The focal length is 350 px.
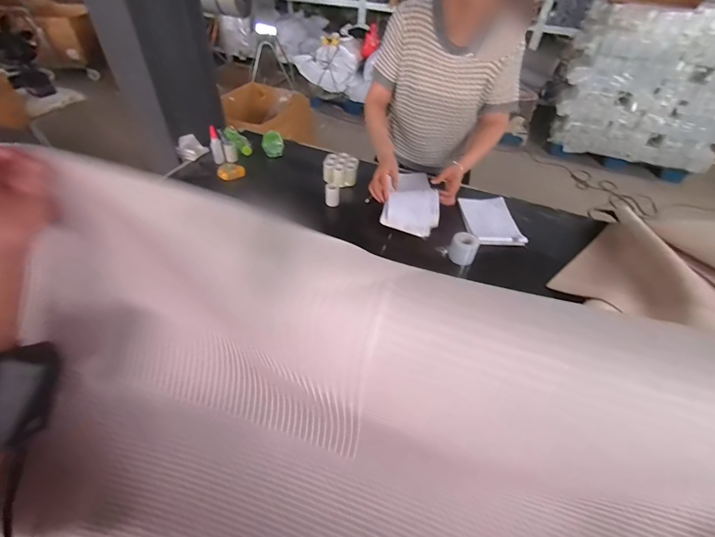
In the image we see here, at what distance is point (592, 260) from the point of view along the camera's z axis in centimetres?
98.8

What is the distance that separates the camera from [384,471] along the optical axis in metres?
0.301

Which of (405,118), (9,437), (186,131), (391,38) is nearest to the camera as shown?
(9,437)

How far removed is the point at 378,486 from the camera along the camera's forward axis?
0.997ft

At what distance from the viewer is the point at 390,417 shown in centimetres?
29.4

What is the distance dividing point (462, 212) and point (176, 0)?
3.610 feet

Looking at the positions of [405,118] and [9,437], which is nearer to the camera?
[9,437]

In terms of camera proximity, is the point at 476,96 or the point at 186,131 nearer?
the point at 476,96

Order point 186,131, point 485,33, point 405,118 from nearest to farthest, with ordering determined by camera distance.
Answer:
point 485,33 → point 405,118 → point 186,131

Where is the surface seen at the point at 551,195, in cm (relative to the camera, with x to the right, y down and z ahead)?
(108.6, -41.0, 195.0)

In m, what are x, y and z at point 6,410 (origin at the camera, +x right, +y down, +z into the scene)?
(-0.248, 0.100, 0.245)

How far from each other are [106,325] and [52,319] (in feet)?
0.127

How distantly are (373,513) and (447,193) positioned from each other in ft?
3.094

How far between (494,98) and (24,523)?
1.322 m

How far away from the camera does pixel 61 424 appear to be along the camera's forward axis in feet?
1.053

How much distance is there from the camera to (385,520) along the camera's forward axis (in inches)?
11.95

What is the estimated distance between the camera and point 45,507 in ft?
1.032

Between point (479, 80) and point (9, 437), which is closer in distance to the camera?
point (9, 437)

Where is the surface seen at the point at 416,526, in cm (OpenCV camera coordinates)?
(5.0, 21.9, 29.5)

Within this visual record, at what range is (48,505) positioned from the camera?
315mm

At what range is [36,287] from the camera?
0.922 feet

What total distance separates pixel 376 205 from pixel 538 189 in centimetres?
128.8

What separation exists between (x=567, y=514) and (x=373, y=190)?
932 mm
